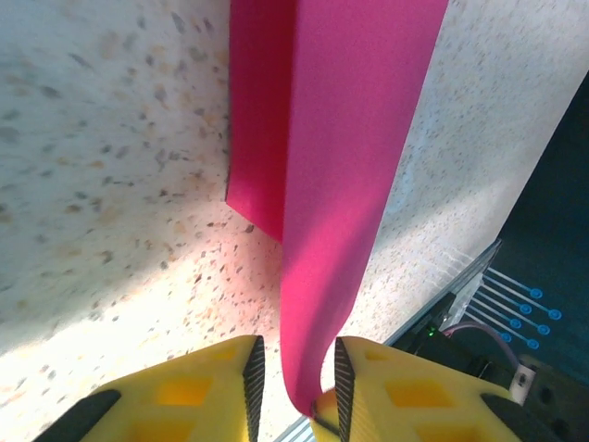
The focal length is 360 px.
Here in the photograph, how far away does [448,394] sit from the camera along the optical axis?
0.203 feet

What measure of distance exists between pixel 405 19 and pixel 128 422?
0.432 feet

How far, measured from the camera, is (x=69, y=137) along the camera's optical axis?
0.069 meters

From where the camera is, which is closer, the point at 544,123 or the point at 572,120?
the point at 544,123

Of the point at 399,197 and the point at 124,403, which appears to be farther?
the point at 399,197

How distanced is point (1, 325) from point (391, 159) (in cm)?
14.1

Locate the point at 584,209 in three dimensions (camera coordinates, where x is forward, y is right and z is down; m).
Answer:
(0.551, 0.449, -0.017)

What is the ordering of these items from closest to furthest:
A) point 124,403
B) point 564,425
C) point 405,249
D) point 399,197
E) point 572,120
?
point 124,403, point 564,425, point 399,197, point 405,249, point 572,120

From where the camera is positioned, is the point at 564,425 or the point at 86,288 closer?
the point at 86,288

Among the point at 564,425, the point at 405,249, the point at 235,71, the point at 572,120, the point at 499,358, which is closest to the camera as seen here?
the point at 235,71

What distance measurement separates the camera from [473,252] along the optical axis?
1.572 ft

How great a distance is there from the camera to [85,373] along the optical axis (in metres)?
0.099

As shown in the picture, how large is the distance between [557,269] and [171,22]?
27.86 inches

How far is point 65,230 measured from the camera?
7.6 cm

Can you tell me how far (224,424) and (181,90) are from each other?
0.067 metres

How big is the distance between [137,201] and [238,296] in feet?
0.202

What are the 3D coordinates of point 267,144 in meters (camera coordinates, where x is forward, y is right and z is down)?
(0.094, -0.007, -0.020)

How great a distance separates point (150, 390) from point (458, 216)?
316mm

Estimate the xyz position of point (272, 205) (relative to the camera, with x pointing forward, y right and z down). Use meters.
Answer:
(0.102, -0.006, -0.004)

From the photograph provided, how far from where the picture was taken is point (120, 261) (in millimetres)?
90

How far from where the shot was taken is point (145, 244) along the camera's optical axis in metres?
0.093

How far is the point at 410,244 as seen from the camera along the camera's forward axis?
258mm

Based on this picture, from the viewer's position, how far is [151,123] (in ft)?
0.259
